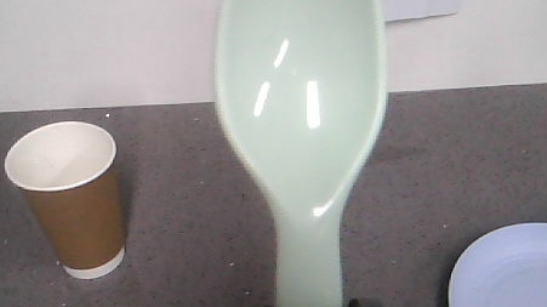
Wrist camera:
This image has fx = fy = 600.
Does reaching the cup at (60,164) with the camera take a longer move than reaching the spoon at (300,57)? Yes.
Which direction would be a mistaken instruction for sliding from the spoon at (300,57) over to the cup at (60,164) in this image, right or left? Right.
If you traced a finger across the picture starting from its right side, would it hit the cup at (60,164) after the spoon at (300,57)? Yes.
